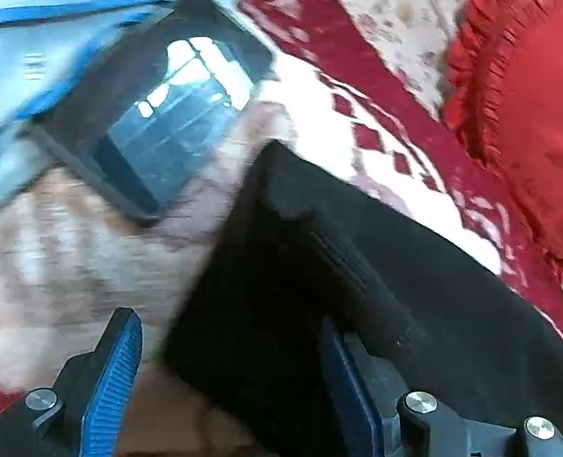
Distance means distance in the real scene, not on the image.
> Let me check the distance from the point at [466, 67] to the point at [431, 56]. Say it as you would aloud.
Two inches.
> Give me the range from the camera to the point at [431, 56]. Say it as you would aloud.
Nineteen inches.
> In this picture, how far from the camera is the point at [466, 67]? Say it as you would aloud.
Seventeen inches.
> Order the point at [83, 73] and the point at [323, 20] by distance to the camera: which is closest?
The point at [83, 73].
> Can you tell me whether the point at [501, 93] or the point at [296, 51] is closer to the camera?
The point at [296, 51].
